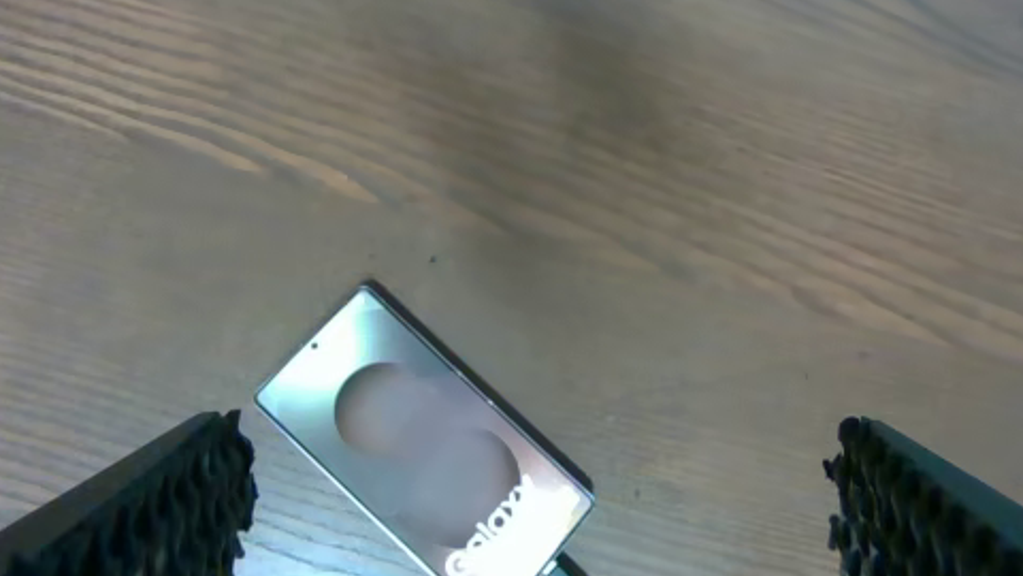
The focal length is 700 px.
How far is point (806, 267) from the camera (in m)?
0.41
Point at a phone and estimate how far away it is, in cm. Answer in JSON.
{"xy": [420, 444], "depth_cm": 34.6}
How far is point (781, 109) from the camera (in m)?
0.44
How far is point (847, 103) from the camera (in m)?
0.45
